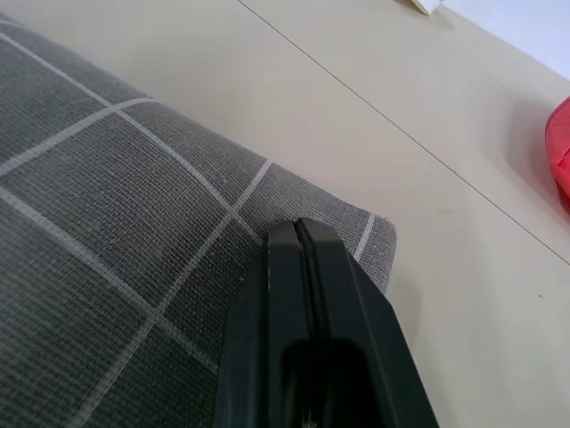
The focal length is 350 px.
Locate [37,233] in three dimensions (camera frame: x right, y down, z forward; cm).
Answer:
(-4.8, 0.4, 6.9)

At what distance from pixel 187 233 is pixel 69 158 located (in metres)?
0.03

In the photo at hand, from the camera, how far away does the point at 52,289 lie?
0.07 metres

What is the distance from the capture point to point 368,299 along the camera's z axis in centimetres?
6.5

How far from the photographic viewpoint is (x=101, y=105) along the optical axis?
94mm

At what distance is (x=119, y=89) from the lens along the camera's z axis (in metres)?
0.10

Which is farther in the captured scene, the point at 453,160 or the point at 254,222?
the point at 453,160

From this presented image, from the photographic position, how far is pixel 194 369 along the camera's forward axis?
0.231 feet

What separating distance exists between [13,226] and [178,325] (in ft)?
0.12

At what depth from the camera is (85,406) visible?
6.1 cm

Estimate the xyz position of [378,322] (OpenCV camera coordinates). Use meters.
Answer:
(0.017, 0.019, 0.061)

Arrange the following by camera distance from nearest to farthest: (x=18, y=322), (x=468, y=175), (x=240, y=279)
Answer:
(x=18, y=322) → (x=240, y=279) → (x=468, y=175)

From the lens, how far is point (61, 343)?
0.207 feet

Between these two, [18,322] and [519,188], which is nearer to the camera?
[18,322]

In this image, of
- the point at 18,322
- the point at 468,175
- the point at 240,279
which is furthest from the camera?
the point at 468,175

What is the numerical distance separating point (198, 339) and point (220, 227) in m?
0.03

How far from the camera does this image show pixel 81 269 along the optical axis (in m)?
0.07

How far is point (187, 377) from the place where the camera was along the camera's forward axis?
6.9cm

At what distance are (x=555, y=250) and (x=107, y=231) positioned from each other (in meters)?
0.20

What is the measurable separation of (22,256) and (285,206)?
0.209 ft

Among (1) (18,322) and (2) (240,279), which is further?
(2) (240,279)

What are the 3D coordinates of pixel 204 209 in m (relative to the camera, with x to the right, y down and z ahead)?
(-0.019, -0.001, 0.088)

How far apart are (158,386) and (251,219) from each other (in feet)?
0.15
